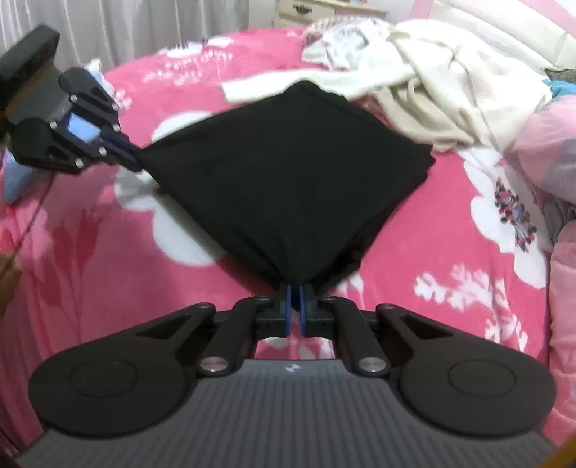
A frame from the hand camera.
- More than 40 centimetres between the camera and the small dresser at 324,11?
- Yes
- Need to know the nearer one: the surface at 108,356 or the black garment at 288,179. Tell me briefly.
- The closer one is the surface at 108,356.
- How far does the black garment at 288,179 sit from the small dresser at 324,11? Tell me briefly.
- approx 127.3 centimetres
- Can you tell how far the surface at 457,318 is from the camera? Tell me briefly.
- 19.6 centimetres, roughly.
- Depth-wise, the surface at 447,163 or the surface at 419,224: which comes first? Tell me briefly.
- Looks like the surface at 419,224.
